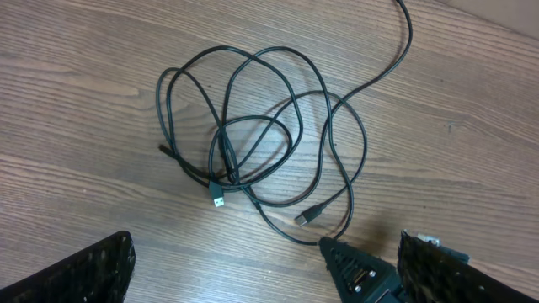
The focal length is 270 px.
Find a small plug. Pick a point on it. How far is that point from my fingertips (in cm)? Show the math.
Where the fingertips would meet: pixel (267, 248), depth ≈ 9.5 cm
Small plug: pixel (216, 189), depth ≈ 35.6 cm
Ahead = object depth − fingertip depth = 35.6 − 9.5 = 26.1 cm
Right of the fingertips ≈ -7.0 cm
Down from the fingertips ≈ 1.6 cm
Total distance = √(ahead² + right² + down²) = √(26.1² + (-7.0)² + 1.6²) = 27.1 cm
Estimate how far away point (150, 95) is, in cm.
36.0
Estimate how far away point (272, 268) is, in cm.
39.6
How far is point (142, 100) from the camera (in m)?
0.359
